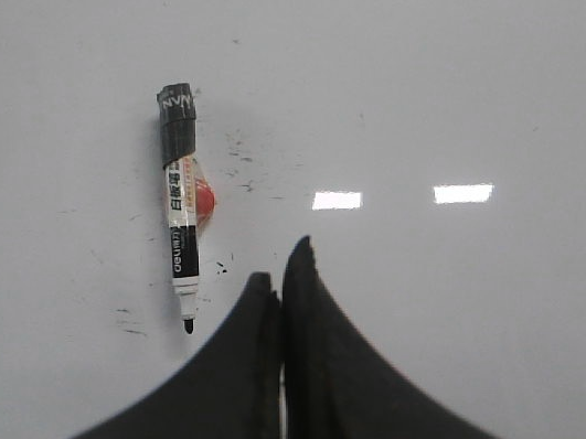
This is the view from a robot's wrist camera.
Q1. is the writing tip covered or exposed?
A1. Exposed

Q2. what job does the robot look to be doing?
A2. Probably picking up or placing a marker

Q3. depth of the spot at pixel (501,376)
No need to be exact.
A3. 33cm

Q4. Between the uncapped black marker @ (181,205) and the whiteboard @ (461,68), how far is it? No need to be exact.
A4. 19cm

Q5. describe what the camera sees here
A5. A black and white marker with something round and red behind it on a glossy white surface, with a dark gripper at the bottom and two bright light reflections.

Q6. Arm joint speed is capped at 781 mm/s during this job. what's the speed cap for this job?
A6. The speed cap is 781 mm/s.

